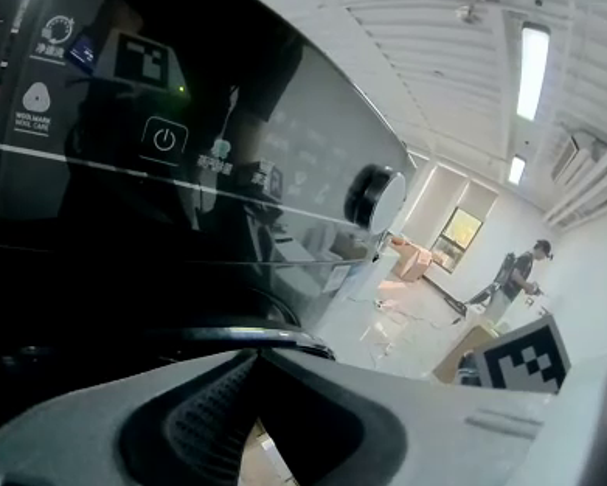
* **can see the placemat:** False
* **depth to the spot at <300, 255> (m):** 0.19
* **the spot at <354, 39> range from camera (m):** 2.67
